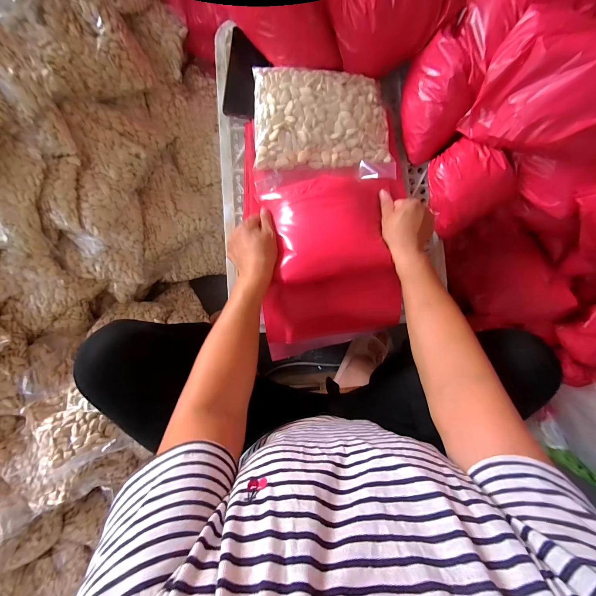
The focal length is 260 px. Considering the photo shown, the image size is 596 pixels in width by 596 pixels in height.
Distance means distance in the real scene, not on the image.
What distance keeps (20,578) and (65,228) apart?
2.812 ft

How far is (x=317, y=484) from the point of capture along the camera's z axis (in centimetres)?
22.3

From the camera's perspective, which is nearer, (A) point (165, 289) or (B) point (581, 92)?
(B) point (581, 92)

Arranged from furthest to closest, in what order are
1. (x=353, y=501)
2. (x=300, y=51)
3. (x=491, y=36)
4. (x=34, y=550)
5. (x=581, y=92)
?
1. (x=34, y=550)
2. (x=300, y=51)
3. (x=491, y=36)
4. (x=581, y=92)
5. (x=353, y=501)

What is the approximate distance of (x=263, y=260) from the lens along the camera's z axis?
401 mm

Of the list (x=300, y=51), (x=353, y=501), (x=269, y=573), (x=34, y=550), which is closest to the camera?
(x=269, y=573)

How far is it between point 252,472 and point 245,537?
58 mm

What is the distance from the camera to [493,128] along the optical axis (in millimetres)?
405

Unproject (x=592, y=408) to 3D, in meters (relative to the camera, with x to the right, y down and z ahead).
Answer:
(0.624, 0.233, 0.558)

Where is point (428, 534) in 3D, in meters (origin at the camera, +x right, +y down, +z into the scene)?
(0.092, 0.168, 0.187)

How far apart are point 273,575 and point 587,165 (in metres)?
0.619

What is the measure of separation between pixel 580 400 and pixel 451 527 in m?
0.649

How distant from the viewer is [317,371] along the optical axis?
2.577 feet

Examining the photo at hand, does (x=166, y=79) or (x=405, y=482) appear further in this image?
(x=166, y=79)

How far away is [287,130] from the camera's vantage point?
446 millimetres

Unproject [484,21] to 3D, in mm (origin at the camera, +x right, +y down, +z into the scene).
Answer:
(263, -392, 372)

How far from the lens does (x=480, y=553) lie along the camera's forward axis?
177mm

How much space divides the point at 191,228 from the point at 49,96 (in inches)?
12.72

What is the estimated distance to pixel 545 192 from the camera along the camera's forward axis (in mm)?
435

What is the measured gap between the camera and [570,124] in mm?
355

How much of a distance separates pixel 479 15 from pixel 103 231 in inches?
29.15

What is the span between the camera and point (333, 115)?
451 millimetres

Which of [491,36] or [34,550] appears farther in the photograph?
[34,550]
